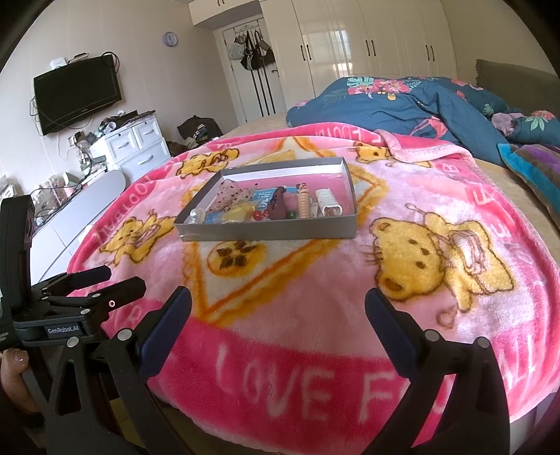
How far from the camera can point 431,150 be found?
1.408 ft

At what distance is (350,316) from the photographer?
192 mm

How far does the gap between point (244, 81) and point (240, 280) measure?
3.592 m

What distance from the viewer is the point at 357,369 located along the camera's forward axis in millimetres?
150

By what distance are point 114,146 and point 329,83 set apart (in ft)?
7.838

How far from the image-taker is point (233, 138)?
837 mm

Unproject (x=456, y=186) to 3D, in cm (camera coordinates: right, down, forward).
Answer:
(34.3, -8.4, 30.2)

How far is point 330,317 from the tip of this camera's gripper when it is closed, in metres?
0.100

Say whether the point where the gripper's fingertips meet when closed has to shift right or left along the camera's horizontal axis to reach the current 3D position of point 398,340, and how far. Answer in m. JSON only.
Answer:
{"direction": "right", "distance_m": 0.047}

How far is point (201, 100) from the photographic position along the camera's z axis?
2352 mm

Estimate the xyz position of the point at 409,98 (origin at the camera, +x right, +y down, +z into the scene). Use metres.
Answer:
(0.408, -0.410, 0.481)

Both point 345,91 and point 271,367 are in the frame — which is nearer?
point 271,367

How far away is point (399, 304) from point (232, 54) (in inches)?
147.76

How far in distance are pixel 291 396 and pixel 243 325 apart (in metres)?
0.091

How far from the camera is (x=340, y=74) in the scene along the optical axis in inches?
79.97

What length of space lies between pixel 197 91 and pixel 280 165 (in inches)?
103.54

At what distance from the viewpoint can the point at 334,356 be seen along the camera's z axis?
164 millimetres

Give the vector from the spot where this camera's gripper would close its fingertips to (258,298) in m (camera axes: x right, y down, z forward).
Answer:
(-0.023, 0.042, 0.108)

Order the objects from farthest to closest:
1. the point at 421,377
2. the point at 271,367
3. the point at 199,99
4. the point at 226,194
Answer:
the point at 199,99 → the point at 226,194 → the point at 271,367 → the point at 421,377

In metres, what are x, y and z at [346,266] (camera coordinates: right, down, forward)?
(0.083, 0.045, 0.249)

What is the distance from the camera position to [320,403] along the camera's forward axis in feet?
0.444

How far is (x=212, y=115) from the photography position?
2.620 meters

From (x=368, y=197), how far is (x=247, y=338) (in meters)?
0.302

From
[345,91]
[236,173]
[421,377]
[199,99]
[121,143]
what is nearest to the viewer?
[421,377]

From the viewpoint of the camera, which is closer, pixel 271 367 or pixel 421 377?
pixel 421 377

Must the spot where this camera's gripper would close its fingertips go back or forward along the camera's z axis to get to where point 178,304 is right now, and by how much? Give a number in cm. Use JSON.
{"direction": "back", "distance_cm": 4.0}

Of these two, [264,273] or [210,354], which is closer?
[210,354]
